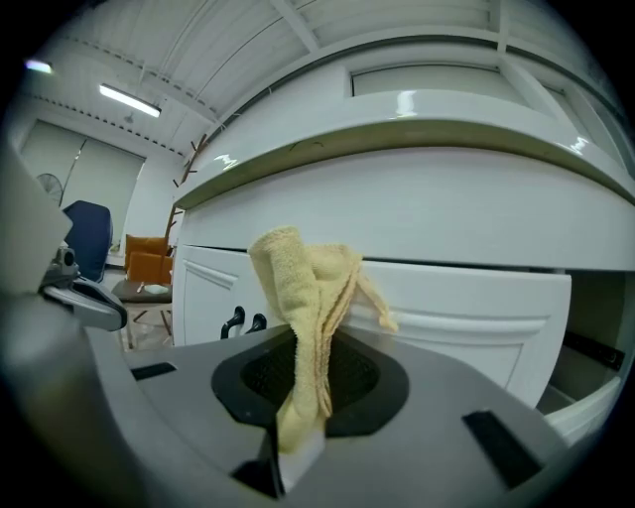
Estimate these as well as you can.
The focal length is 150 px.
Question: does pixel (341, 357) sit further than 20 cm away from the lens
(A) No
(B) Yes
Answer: A

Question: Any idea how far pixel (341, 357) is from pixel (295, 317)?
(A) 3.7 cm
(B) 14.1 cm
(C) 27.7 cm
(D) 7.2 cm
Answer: A

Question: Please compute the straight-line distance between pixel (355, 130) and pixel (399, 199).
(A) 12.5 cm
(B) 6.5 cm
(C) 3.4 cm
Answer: B

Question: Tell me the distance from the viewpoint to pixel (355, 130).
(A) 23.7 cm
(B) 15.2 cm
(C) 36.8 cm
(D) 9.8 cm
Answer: D

